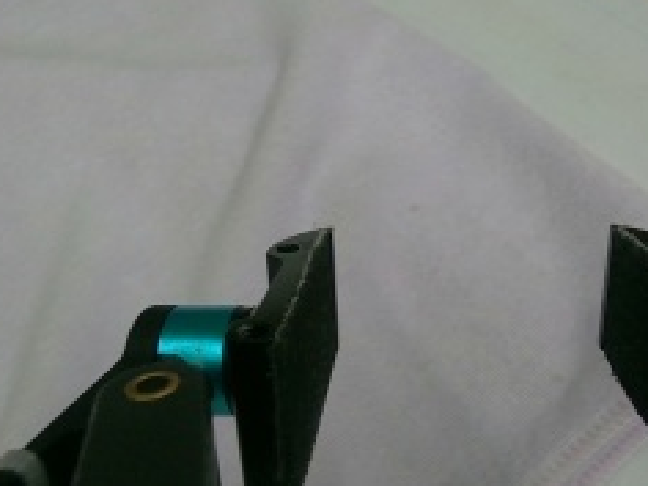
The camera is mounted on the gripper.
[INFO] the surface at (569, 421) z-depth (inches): 6.3
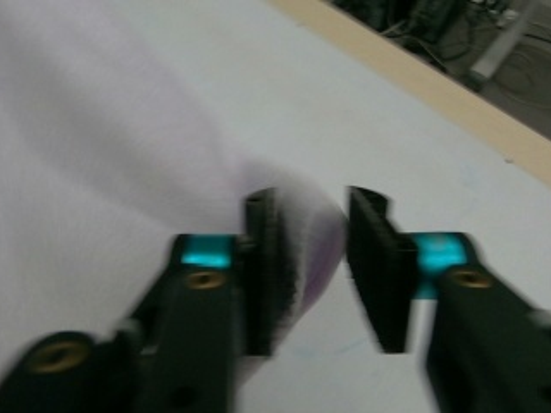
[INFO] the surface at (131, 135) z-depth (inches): 9.1
